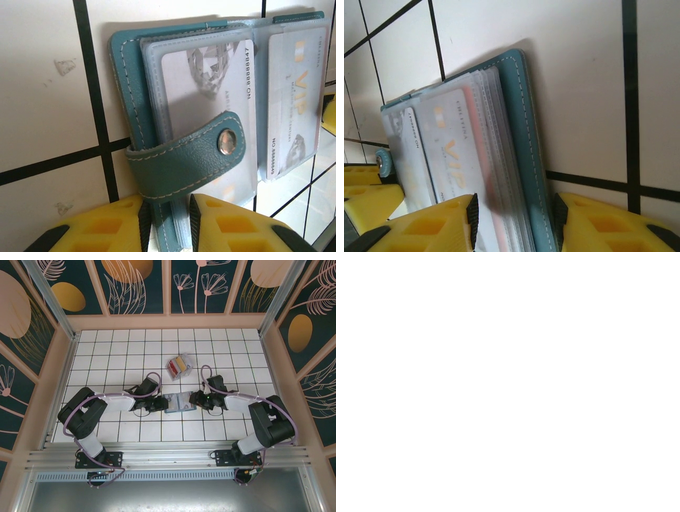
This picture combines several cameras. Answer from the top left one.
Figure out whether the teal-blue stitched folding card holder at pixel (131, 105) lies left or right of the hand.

left

